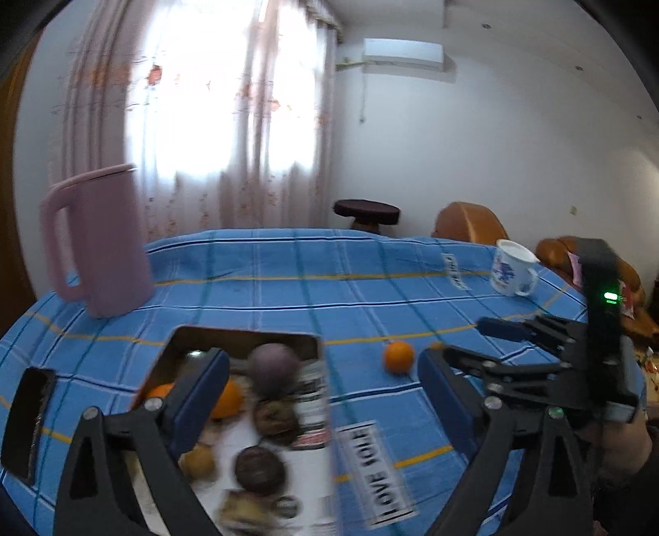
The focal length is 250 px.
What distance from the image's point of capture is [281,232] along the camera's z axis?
45.5cm

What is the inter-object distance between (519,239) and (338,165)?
82.80 inches

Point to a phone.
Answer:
[29,417]

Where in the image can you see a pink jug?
(97, 243)

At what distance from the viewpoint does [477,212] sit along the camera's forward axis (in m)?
1.309

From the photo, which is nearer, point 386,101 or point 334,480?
point 334,480

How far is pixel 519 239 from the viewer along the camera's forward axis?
2035 mm

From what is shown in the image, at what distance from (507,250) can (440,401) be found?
1.592 feet

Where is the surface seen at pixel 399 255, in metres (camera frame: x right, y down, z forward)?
(0.146, -0.051, 0.460)

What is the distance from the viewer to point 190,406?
0.236 feet

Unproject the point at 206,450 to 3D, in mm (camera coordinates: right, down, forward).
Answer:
(-86, 125, 142)

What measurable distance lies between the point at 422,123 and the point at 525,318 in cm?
237.6

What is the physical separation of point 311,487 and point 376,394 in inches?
4.38

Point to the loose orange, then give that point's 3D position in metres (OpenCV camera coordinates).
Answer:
[398, 357], at (0.078, 0.076, 0.239)

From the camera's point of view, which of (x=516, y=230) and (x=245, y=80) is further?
(x=516, y=230)

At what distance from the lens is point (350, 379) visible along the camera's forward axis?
0.784 ft

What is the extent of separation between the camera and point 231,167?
4.042 ft

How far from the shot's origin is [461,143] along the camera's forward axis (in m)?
1.911

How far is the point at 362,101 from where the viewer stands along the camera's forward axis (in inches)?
81.17

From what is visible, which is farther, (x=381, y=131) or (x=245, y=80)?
(x=381, y=131)
